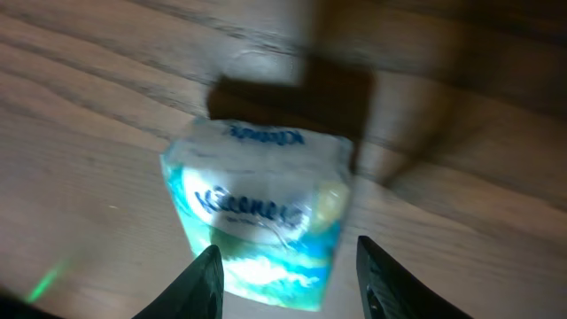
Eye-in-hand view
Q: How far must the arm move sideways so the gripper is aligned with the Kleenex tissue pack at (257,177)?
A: left by 0.6 cm
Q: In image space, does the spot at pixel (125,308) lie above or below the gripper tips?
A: below
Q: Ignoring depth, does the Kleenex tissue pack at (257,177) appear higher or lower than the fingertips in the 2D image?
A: higher
